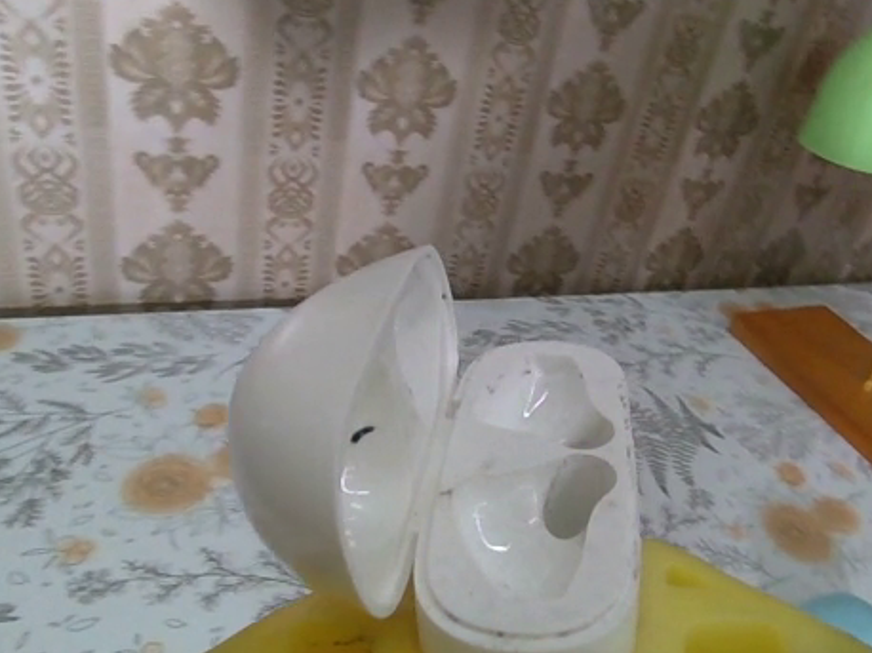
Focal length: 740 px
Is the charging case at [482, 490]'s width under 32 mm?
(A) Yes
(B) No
B
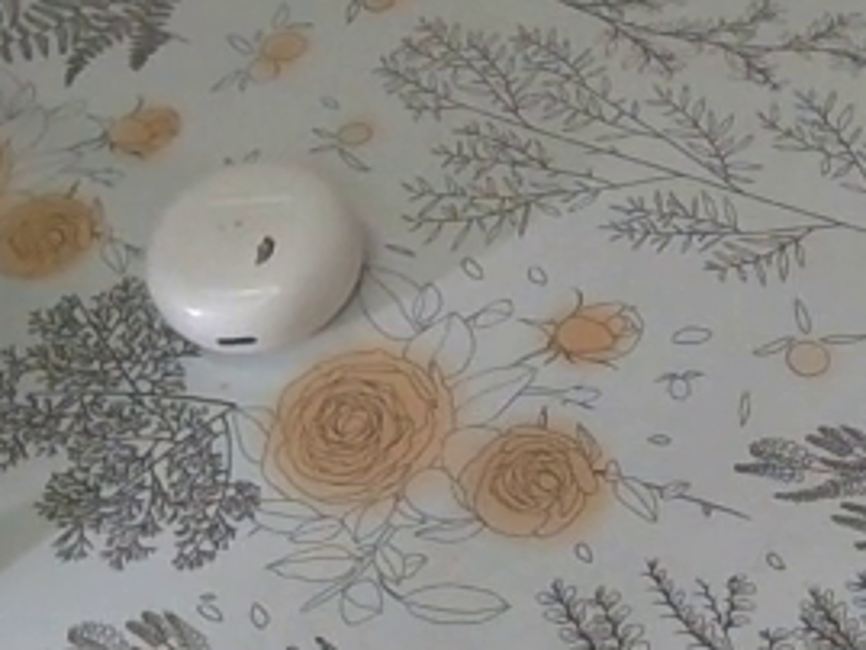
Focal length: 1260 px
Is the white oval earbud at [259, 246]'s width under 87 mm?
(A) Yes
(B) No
A
